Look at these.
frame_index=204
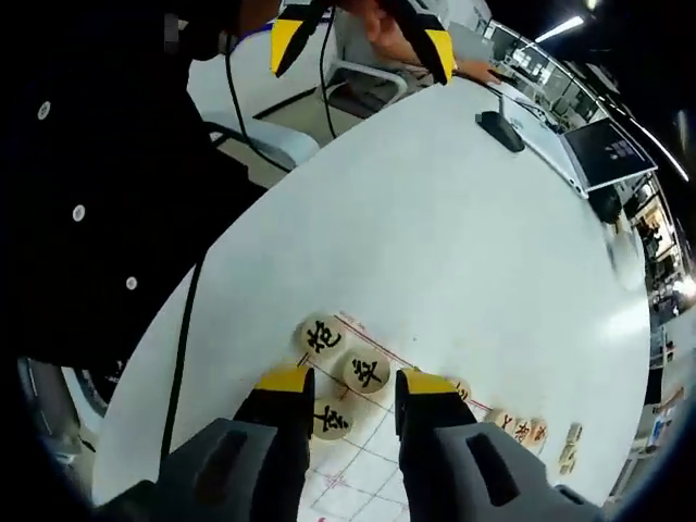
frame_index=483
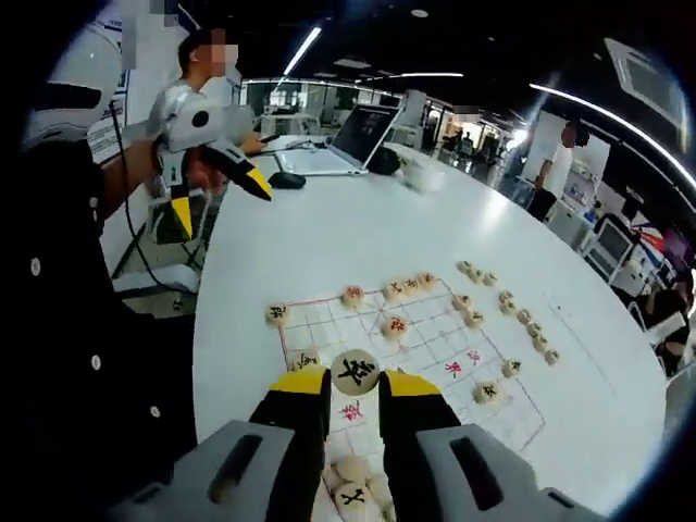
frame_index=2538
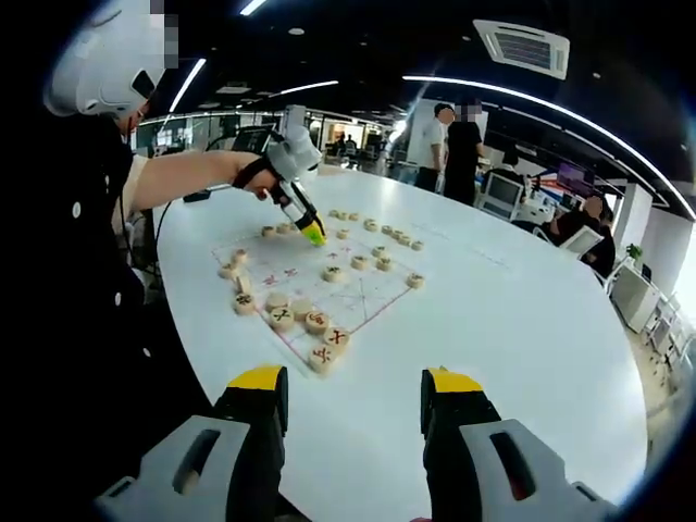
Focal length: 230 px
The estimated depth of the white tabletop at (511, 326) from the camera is 277 mm.
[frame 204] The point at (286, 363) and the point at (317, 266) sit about 67 mm from each other.
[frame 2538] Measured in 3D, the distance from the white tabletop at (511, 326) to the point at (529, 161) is 5232 mm.
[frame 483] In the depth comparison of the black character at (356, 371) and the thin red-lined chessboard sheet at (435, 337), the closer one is the black character.
